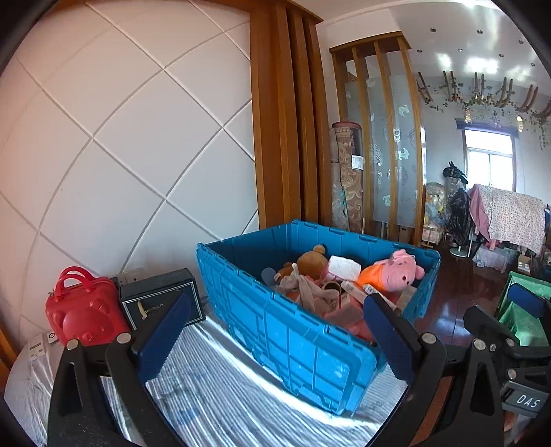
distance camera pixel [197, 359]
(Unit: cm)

It's 51.3 centimeters away.

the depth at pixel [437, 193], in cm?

275.6 centimeters, roughly.

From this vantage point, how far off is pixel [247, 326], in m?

Its depth is about 0.415 meters.

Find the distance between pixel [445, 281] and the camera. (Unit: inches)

It's about 75.6 inches away.

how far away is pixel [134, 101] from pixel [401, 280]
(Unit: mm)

Estimated: 1039 millimeters.

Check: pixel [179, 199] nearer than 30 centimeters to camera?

No.

